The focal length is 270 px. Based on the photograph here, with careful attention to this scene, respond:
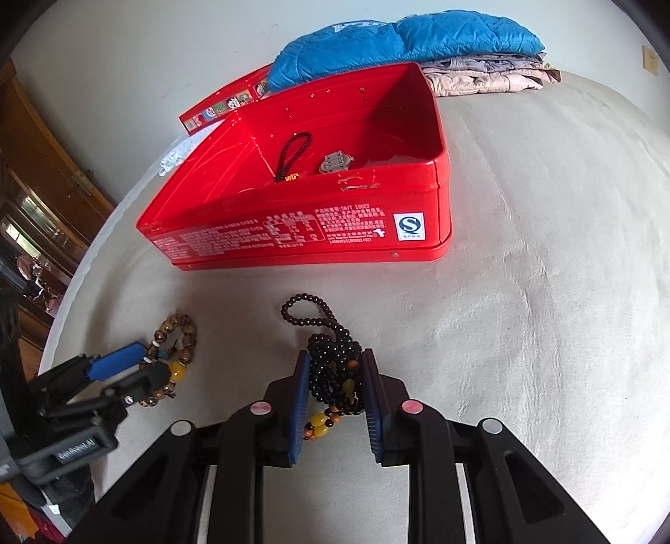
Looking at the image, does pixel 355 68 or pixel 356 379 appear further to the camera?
pixel 355 68

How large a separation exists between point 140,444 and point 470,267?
0.273m

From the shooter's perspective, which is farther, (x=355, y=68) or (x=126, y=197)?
(x=126, y=197)

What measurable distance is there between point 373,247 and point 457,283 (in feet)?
0.172

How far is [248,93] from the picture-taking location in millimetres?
437

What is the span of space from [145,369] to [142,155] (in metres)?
1.216

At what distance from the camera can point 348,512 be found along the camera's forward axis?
8.7 centimetres

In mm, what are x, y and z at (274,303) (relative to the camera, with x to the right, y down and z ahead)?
(-40, 21, 172)

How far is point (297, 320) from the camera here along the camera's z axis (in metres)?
0.156

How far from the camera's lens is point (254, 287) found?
7.33 inches

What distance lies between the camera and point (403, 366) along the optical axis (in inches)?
4.86

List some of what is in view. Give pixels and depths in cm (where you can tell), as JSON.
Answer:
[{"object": "black bead necklace", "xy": [331, 362]}, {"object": "metal watch", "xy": [337, 162], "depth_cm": 22.2}, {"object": "box", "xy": [318, 237], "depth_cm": 15.7}]

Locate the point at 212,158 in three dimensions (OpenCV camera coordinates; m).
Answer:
(-0.149, -0.141, 0.281)

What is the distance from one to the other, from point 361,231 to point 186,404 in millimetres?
163

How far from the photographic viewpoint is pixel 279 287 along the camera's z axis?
0.586 ft

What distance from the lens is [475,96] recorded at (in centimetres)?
26.9

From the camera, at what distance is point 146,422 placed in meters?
0.147

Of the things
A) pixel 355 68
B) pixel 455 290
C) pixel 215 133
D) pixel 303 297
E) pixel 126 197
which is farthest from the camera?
pixel 126 197
